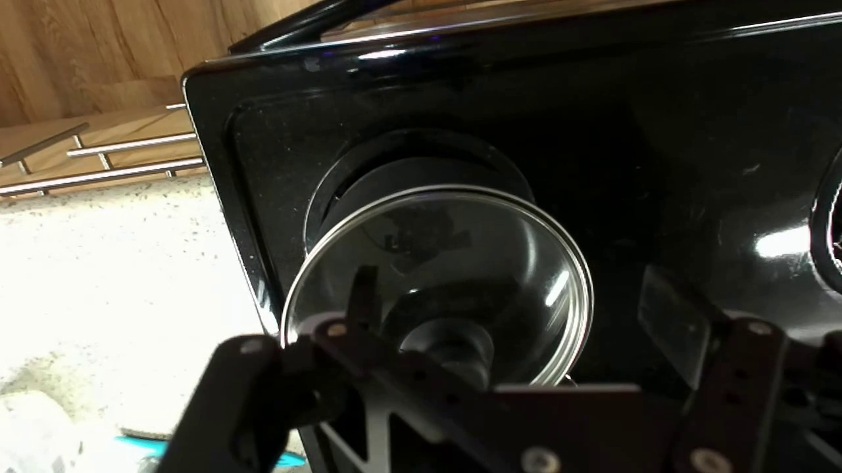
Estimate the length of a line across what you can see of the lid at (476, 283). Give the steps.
Physical span ≈ 17.8 cm
Edges: (310, 252), (591, 305)
Apparent span = √((591 − 310)² + (305 − 252)²) = 286 px
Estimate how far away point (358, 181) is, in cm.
34.2
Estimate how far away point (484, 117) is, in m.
0.349
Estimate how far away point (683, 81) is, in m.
0.350
